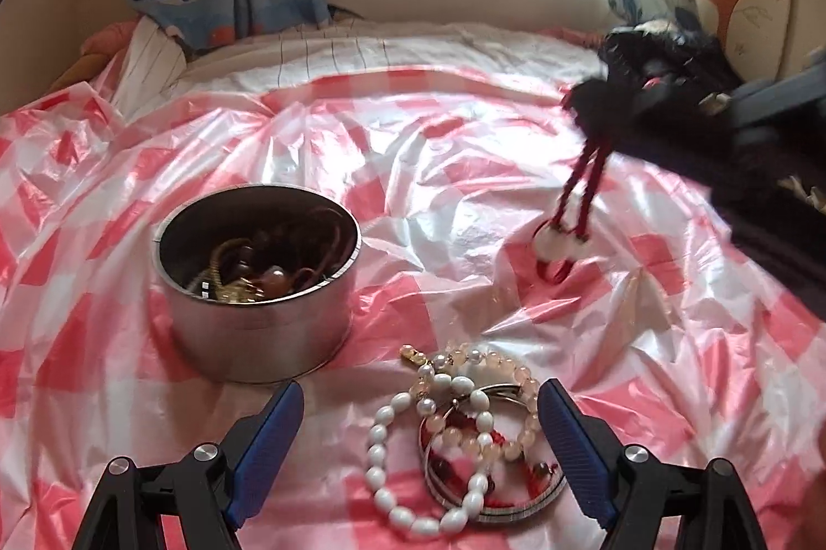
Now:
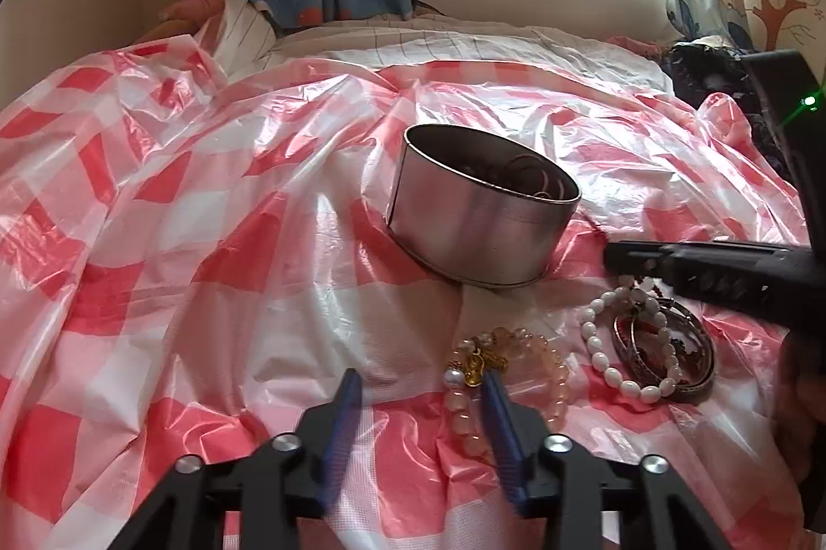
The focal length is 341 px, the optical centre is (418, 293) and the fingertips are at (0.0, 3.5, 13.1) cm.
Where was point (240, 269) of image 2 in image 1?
[63, 372]
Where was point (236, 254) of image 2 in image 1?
[56, 361]
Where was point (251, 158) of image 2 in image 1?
[101, 232]
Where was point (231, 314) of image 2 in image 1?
[63, 411]
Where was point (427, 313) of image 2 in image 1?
[188, 414]
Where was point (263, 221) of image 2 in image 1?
[75, 324]
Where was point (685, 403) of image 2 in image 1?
[491, 535]
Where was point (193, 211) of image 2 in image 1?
[55, 297]
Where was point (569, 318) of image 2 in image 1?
[354, 417]
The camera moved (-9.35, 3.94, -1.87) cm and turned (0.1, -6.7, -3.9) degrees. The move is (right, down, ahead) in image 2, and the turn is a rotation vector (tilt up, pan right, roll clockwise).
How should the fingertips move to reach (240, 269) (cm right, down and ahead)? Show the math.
In image 1: (63, 372)
Lens distortion: too large to triangulate
Estimated depth ≈ 13.4 cm
Right of the camera ≈ -7.8 cm
Down from the camera ≈ -1.0 cm
Offset = (right, down, depth) − fingertips = (-7.8, -1.0, 13.4) − (0.0, 3.5, 13.1) = (-7.8, -4.5, 0.3) cm
If I closed now, would that point be between the fingertips? no
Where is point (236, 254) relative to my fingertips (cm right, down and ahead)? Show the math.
In image 1: (56, 361)
Lens distortion: too large to triangulate
Estimated depth ≈ 13.4 cm
Right of the camera ≈ -8.0 cm
Down from the camera ≈ -1.7 cm
Offset = (right, down, depth) − fingertips = (-8.0, -1.7, 13.4) − (0.0, 3.5, 13.1) = (-8.0, -5.2, 0.3) cm
If I closed now, would that point be between the fingertips? no
